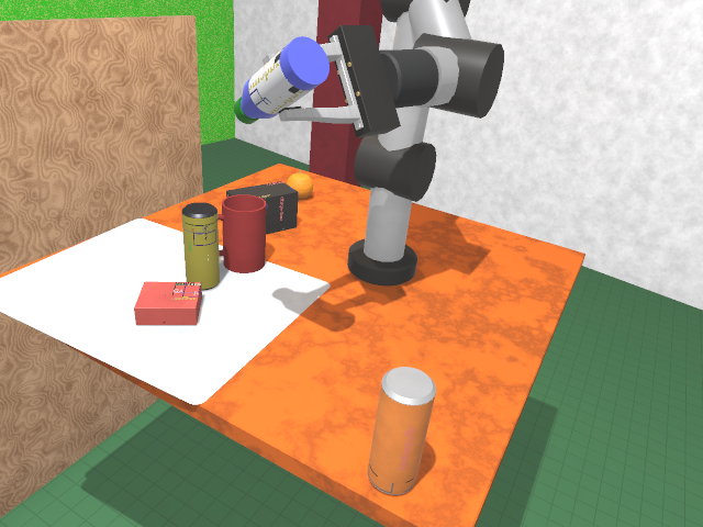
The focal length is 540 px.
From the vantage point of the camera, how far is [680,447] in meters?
1.79

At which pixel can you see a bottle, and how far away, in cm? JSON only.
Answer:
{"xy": [282, 80], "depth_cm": 50.4}

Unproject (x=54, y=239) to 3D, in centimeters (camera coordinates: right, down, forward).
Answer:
(-68.7, -5.5, 123.8)

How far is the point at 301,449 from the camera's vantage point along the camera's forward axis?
601 millimetres

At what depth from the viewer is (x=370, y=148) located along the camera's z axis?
0.85 meters

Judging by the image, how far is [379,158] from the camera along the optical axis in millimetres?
843

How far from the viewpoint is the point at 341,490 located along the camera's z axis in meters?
0.57

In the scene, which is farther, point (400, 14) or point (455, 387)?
point (400, 14)

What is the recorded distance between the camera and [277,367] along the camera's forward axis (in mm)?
718

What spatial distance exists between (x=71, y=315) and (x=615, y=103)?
8.379 feet

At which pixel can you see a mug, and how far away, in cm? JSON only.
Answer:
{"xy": [243, 233], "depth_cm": 88.1}

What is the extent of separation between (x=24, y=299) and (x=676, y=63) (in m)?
2.62

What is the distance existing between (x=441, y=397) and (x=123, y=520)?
1.09 m

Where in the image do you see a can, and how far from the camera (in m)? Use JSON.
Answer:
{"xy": [400, 429], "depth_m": 0.511}

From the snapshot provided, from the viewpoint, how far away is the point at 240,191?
3.373ft

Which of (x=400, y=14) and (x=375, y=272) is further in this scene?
(x=375, y=272)

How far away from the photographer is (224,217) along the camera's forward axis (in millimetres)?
882

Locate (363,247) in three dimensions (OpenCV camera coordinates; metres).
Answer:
(0.021, -0.029, 0.969)

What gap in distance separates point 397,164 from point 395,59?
22.7 centimetres

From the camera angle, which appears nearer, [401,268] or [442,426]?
[442,426]
